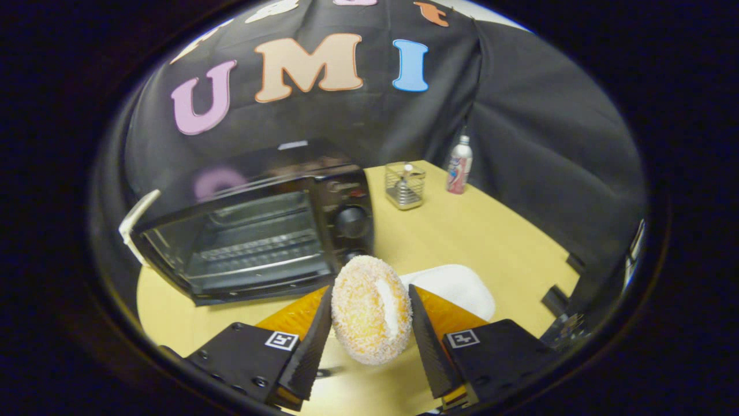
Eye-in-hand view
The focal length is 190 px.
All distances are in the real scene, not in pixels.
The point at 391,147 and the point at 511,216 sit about 515 mm from each other.
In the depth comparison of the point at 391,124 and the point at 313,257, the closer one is the point at 313,257.
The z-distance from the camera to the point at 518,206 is 658 mm.
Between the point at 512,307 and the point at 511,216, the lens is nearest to the point at 512,307.
